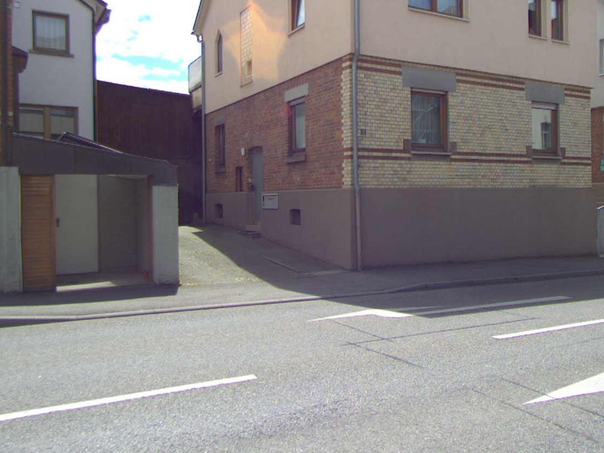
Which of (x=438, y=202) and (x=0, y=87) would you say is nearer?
(x=0, y=87)

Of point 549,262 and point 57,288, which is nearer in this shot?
point 57,288

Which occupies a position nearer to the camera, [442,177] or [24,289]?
[24,289]

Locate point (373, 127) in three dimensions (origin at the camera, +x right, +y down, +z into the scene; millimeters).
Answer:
(1569, -2085, 11707)

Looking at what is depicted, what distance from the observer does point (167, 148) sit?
20128 mm

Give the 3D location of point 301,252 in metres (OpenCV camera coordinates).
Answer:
(-0.02, 0.58, 12.68)

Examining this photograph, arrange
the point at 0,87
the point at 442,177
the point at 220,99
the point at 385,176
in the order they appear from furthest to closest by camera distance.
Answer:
the point at 220,99, the point at 442,177, the point at 385,176, the point at 0,87

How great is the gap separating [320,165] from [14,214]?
6448 millimetres

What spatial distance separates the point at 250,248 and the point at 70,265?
405cm

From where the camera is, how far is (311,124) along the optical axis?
12.6m

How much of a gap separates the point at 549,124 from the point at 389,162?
19.3ft

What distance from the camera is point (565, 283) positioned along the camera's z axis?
10.2 metres

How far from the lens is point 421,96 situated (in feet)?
42.4

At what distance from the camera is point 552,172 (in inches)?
584

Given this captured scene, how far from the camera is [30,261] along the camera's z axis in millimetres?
8486

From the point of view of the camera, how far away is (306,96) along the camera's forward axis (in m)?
12.8

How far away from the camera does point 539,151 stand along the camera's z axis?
14.6 meters

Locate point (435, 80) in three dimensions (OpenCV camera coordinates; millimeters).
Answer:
(3148, -3323, 12522)

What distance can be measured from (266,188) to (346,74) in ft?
14.0

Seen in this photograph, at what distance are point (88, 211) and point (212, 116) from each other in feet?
26.6

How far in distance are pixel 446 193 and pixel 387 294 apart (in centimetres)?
491

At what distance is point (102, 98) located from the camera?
1885cm

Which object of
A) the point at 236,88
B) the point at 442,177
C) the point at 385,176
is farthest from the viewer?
the point at 236,88
